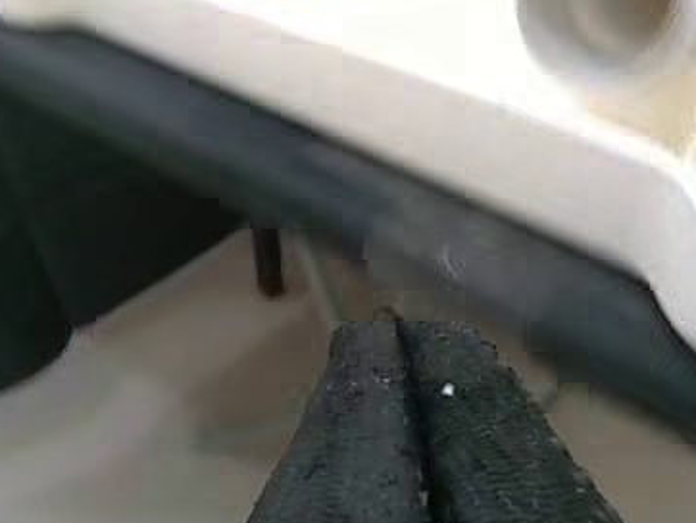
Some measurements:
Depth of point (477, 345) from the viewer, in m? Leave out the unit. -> 0.088
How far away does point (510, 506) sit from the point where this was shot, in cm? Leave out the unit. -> 6.4
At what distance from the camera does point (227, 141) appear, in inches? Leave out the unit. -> 11.0
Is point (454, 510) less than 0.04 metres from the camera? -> No
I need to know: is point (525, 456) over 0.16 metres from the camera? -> No
